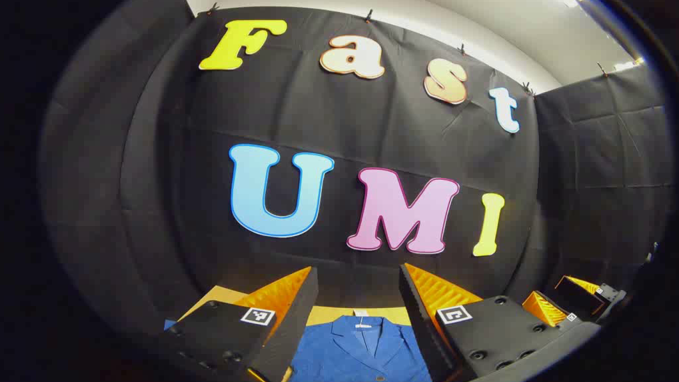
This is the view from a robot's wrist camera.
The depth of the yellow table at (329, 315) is 25.1 inches.
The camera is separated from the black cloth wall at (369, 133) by 25.6 inches.
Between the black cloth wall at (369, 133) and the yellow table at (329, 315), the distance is 28.5 inches.
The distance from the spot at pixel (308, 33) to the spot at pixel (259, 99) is 15.0 inches.
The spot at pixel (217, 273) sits 26.6 inches from the camera.
